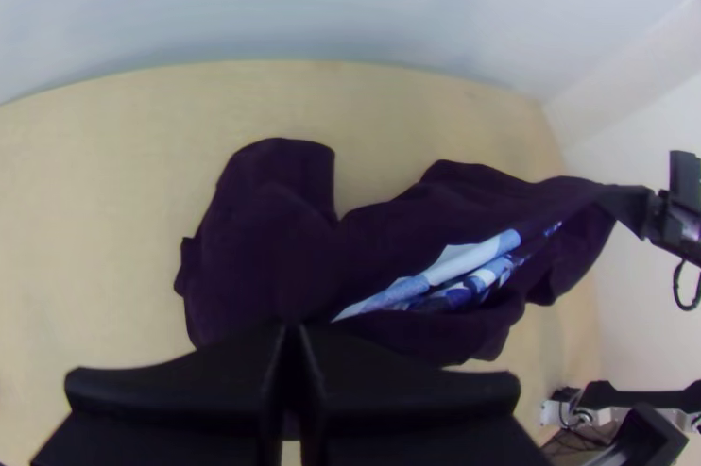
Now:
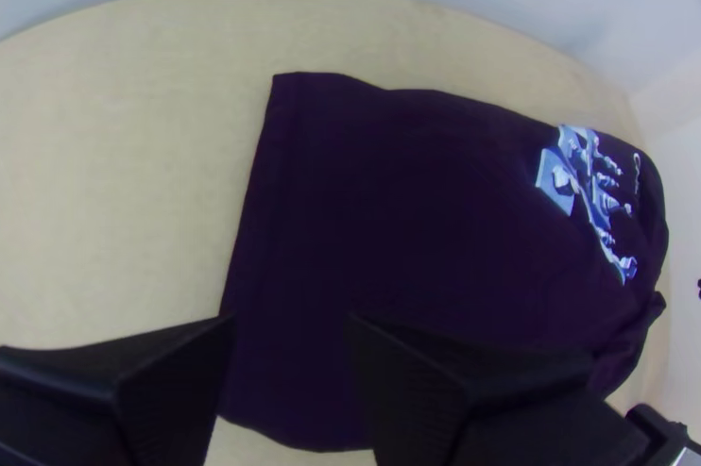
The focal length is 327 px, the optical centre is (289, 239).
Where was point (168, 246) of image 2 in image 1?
[181, 250]
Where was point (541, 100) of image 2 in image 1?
[448, 138]
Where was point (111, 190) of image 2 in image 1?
[143, 217]
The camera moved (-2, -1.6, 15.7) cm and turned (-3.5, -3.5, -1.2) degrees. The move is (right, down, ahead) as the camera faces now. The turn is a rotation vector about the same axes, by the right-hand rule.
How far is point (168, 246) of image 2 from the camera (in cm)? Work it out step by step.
Match in image 1: (181, 250)
Lens distortion: small
Without the rotation = (181, 250) rotated by (3.5, 3.5, 1.2) degrees = (203, 228)
Parallax in x = 203 - 168 = 35 px
Pixels from centre = 203 - 289 = -86 px
Depth = (focal length * move right - pixels from centre * move ahead) / parallax = (327 * (-2) - (-86) * 15.7) / 35 = (-654 - (-1350.2)) / 35 = 696.2 / 35 = 19.9 cm
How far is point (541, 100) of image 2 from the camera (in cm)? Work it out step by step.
Match in image 1: (448, 138)
Lens distortion: too large to triangulate
Estimated depth ~ 28.5 cm
